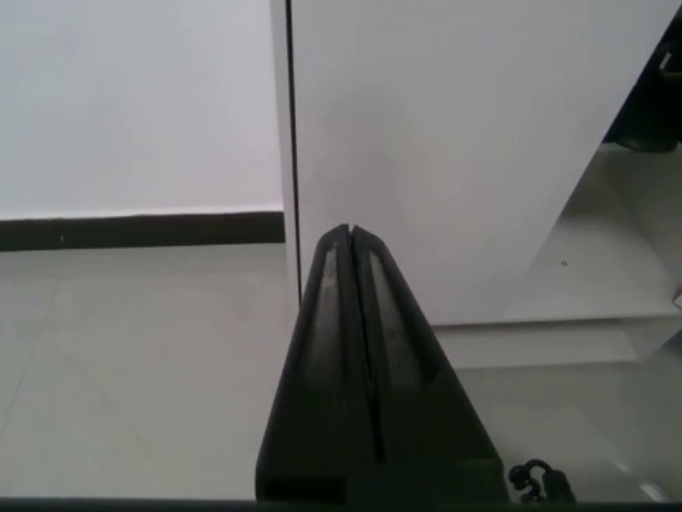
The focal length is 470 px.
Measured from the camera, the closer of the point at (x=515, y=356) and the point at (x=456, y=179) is the point at (x=456, y=179).
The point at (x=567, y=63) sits 0.269 meters from the camera.
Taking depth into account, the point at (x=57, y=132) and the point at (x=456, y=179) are 0.470 meters apart.
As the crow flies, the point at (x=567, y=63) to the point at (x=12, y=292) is 0.688 meters.
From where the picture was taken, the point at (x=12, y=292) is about 0.602 meters away.
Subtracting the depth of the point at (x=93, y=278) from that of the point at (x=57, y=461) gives -0.139 meters.
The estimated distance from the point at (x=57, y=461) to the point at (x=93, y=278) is 0.243 meters.
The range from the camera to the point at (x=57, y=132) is 0.525 meters.
